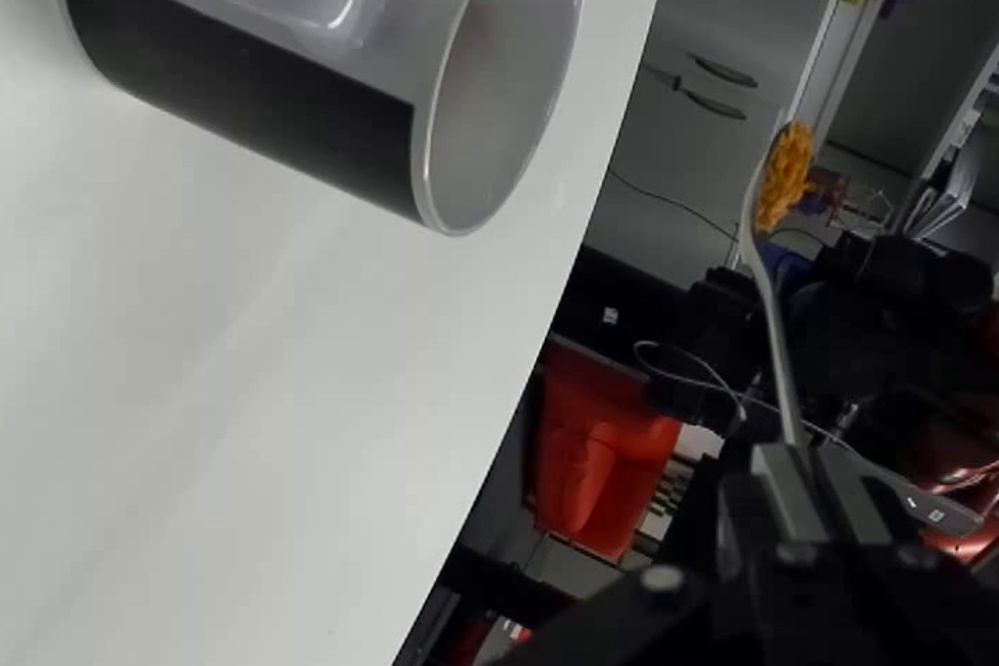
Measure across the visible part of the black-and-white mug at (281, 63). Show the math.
Physical span ≈ 12.4 cm
Edges: (94, 63), (567, 63)
Span in the image = 567 - 94 = 473 px
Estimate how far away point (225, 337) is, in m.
0.36
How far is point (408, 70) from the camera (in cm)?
20.3
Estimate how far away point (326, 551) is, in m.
0.56
